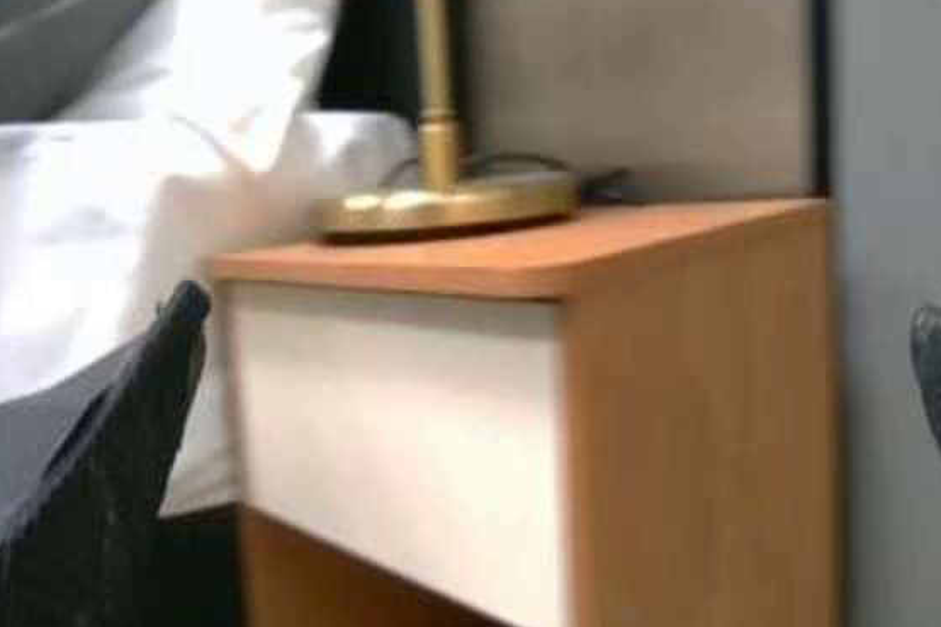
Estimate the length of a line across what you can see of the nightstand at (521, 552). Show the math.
Actual span: about 50.0 cm
Opposite edges: (241, 568), (838, 534)
Span in pixels = sqrt((838 - 241)^2 + (568 - 534)^2) = 598 px
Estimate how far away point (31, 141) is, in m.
0.574
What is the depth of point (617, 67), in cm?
77.9
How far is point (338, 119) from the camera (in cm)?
78.1
